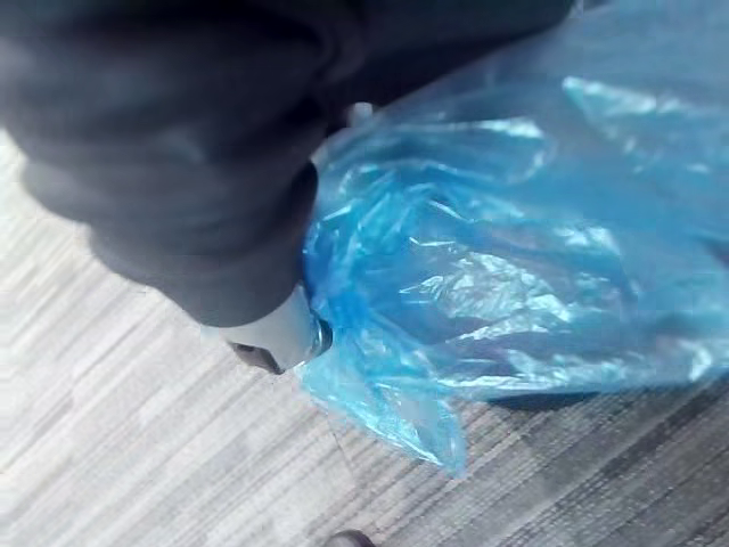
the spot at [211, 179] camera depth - 10 centimetres
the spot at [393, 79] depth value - 13 centimetres
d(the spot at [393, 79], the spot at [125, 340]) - 83 centimetres
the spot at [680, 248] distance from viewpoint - 12 centimetres
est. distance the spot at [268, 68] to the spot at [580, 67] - 10 centimetres
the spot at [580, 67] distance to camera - 12 centimetres
